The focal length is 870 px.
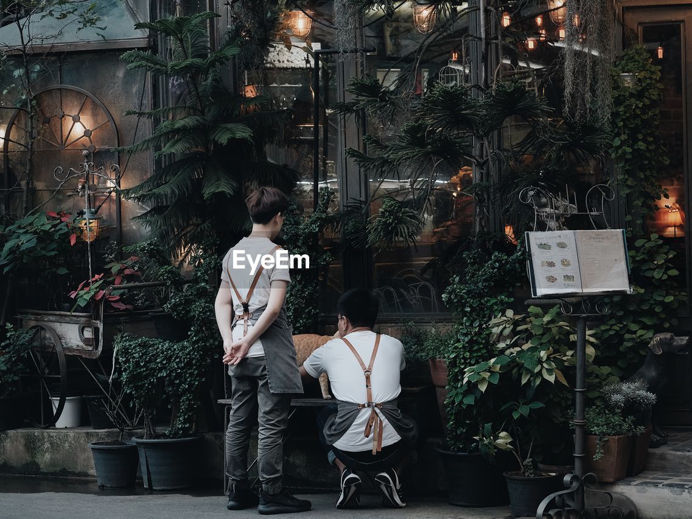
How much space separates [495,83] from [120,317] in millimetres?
3696

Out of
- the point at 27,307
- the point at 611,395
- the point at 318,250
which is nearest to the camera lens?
the point at 611,395

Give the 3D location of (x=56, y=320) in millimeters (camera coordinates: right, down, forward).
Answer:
(-2583, 548, 7683)

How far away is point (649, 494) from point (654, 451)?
0.65 m

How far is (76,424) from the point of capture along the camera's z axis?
25.8 ft

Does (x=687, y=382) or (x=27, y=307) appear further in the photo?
(x=27, y=307)

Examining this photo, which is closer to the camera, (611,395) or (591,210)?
(611,395)

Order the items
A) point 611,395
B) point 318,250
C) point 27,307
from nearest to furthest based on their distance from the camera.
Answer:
1. point 611,395
2. point 318,250
3. point 27,307

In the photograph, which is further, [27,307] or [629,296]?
[27,307]

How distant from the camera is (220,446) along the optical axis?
7.17 meters

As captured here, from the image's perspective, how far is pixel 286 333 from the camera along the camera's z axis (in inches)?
228

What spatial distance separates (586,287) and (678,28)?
2962 mm

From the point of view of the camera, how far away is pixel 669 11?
712 cm

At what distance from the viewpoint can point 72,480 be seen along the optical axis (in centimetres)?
746

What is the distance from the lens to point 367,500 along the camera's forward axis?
20.5 ft

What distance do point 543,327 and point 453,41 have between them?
283 cm

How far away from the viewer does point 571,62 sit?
21.0 feet

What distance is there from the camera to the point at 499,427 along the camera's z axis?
5917 millimetres

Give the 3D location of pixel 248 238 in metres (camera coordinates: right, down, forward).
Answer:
(-0.65, -0.14, 5.79)

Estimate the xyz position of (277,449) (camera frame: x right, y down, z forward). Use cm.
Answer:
(-45, 125, 569)

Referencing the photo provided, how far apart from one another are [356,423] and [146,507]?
5.64 ft

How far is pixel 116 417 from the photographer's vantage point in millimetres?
7467

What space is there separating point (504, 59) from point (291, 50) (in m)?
1.93
